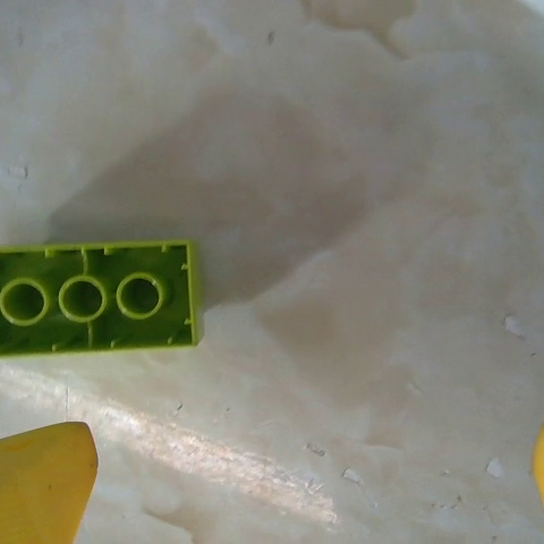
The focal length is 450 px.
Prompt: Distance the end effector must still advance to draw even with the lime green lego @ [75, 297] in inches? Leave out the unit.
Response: 1.9

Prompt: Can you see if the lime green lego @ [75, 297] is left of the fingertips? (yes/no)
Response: yes

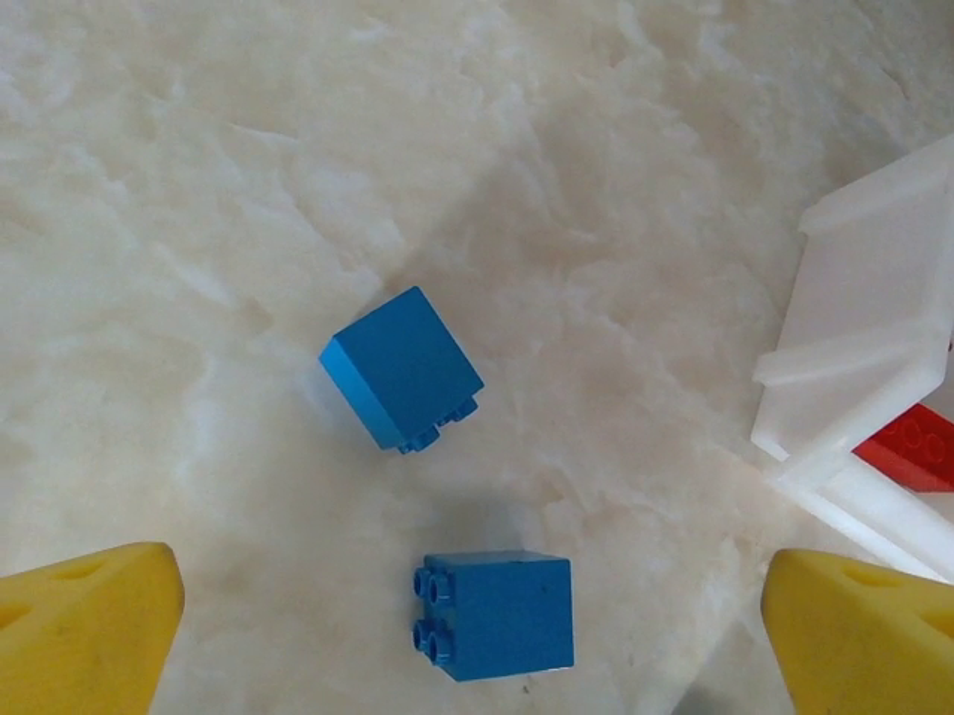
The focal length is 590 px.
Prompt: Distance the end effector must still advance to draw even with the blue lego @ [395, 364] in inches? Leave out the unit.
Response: 3.5

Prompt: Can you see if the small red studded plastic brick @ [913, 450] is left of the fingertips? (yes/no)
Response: no

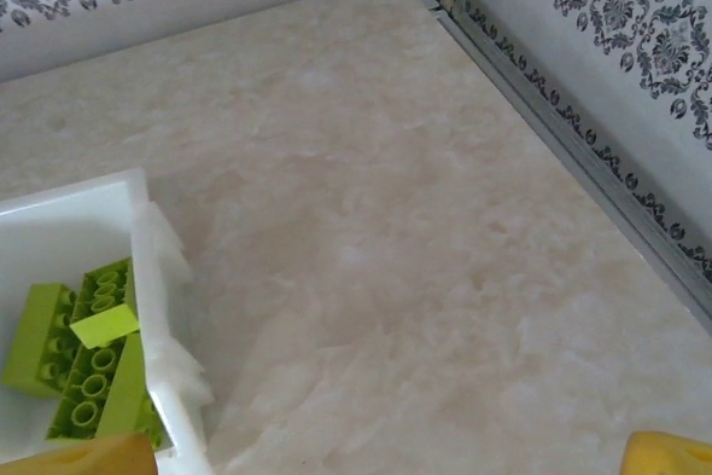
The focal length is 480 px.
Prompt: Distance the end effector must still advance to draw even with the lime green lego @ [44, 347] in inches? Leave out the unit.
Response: 6.3

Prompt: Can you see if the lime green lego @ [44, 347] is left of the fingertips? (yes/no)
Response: yes

